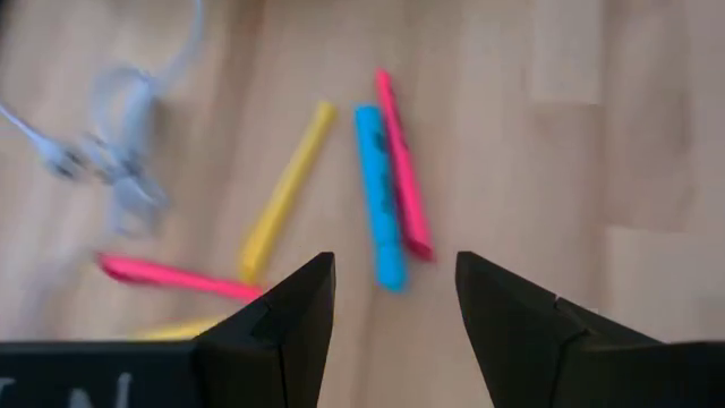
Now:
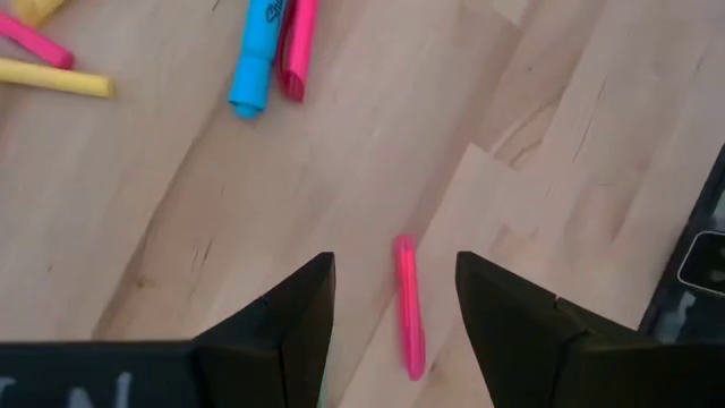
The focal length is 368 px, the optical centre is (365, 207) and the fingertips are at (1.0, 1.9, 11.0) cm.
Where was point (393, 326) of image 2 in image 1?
out of view
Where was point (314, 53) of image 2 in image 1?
[428, 217]
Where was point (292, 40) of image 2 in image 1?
[408, 217]
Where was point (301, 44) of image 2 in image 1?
[416, 216]
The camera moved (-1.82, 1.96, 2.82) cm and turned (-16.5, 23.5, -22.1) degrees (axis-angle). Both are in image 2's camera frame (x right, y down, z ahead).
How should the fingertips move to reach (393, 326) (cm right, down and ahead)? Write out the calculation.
Match in image 1: out of view, so can't triangulate
Depth by eye ≈ 22.4 cm
Right of the camera = (x - centre x) * depth / focal length = (393 - 365) * 22.4 / 368 = 1.7 cm
Down from the camera = (y - centre y) * depth / focal length = (326 - 207) * 22.4 / 368 = 7.2 cm
From the fingertips = (right, down, depth) - fingertips = (1.7, 7.2, 22.4) - (1.0, 1.9, 11.0) = (0.7, 5.3, 11.4) cm
Between the fingers? no
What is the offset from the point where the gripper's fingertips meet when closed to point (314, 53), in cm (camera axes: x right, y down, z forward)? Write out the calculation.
Match in image 1: (428, 217)
Lens distortion: small
Without the rotation = (428, 217) rotated by (16.5, -23.5, 22.1) degrees = (290, 104)
Disparity in y = 104 - 53 = 51 px
Pixels from centre = 104 - 207 = -103 px
Depth = (focal length * move down - pixels from centre * move ahead) / disparity = (368 * 1.96 - (-103) * 2.82) / 51 = (721.28 - (-290.46)) / 51 = 1011.74 / 51 = 19.8 cm
Right of the camera = (x - centre x) * depth / focal length = (314 - 365) * 19.8 / 368 = -2.7 cm
Down from the camera = (y - centre y) * depth / focal length = (53 - 207) * 19.8 / 368 = -8.3 cm
From the fingertips = (right, down, depth) - fingertips = (-2.7, -8.3, 19.8) - (1.0, 1.9, 11.0) = (-3.7, -10.2, 8.8) cm
Between the fingers? no
